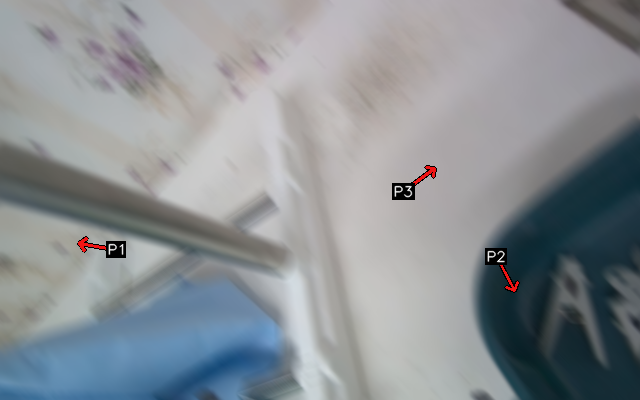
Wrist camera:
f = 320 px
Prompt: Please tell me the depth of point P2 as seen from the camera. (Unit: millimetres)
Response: 191 mm.

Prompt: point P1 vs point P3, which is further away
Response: Point P1.

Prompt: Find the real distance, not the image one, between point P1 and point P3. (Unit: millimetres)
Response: 679 mm.

